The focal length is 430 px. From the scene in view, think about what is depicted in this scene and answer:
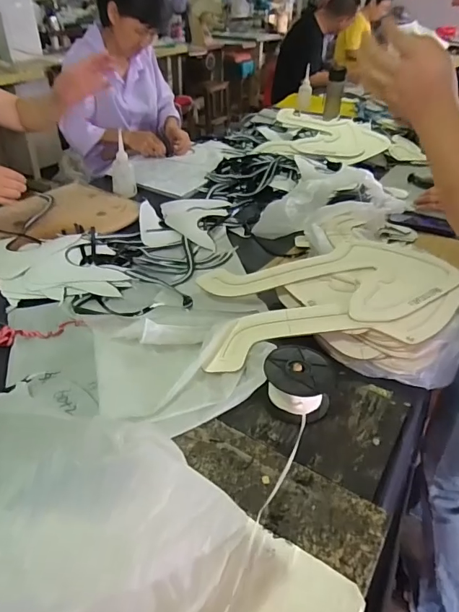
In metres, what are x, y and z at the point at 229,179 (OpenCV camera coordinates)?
(0.001, -0.386, 1.299)

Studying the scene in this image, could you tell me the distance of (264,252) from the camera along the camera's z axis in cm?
101.6

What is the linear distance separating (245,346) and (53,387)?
29.5cm

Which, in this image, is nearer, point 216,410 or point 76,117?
point 216,410

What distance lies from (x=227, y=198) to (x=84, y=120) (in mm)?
545

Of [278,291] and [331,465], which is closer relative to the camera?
[331,465]

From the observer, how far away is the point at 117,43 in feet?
4.26

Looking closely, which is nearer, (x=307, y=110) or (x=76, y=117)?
(x=76, y=117)

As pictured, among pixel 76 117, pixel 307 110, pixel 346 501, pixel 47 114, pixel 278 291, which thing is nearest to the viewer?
pixel 346 501

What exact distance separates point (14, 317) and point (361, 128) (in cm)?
132.9

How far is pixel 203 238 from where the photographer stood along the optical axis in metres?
1.02

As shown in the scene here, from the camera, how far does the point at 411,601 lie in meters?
1.03

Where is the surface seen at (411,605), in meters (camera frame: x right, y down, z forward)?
(0.439, 0.724, 1.032)

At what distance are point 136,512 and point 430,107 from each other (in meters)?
0.55

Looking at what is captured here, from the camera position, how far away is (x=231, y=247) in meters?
1.00

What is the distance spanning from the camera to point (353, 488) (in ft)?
1.68

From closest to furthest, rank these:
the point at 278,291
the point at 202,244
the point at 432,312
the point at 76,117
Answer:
the point at 432,312, the point at 278,291, the point at 202,244, the point at 76,117

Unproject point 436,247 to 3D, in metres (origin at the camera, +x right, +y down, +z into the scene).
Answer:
(0.502, -0.141, 1.032)

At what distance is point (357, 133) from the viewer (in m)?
1.50

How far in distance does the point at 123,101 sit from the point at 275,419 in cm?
123.7

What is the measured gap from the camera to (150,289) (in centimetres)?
85.2

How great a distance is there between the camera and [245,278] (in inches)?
31.76

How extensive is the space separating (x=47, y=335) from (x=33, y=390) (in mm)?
123
